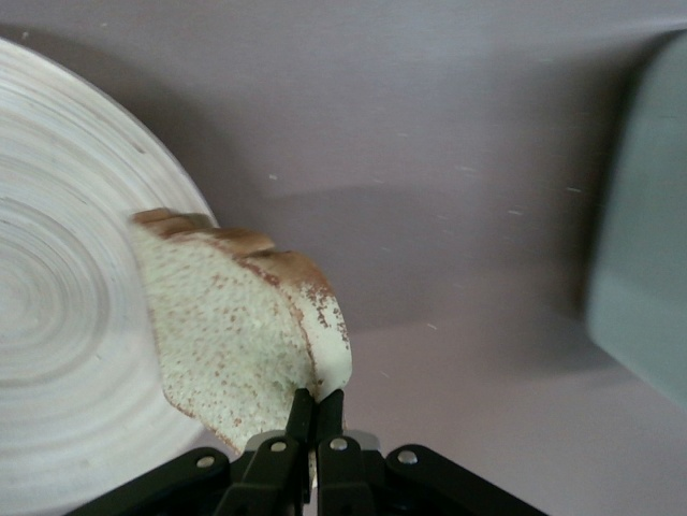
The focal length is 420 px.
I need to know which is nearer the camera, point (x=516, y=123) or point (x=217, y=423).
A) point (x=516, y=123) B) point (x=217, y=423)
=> B) point (x=217, y=423)
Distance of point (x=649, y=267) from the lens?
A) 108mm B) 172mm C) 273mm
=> C) 273mm
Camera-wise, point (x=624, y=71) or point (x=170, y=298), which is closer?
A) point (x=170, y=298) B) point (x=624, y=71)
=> A) point (x=170, y=298)
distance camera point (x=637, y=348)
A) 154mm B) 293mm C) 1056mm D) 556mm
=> B) 293mm
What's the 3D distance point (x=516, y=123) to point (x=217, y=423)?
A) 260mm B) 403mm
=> A) 260mm
